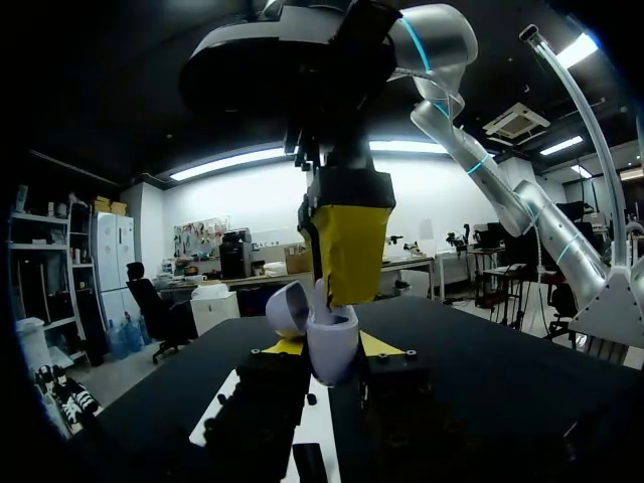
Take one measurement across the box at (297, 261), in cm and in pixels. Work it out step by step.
True size ≈ 30.6 cm
Endpoints: (295, 246), (299, 272)
Apparent size = √((299 − 295)² + (272 − 246)²) = 26 px
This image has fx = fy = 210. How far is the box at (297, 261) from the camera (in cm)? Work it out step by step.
Depth = focal length × true size / apparent size = 210 × 30.6 / 26 = 247.2 cm
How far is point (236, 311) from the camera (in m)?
2.14
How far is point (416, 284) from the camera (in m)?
2.92
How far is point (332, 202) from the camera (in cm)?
6.4
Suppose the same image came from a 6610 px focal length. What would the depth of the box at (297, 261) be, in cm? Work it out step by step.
Depth = focal length × true size / apparent size = 6610 × 30.6 / 26 = 7779.5 cm
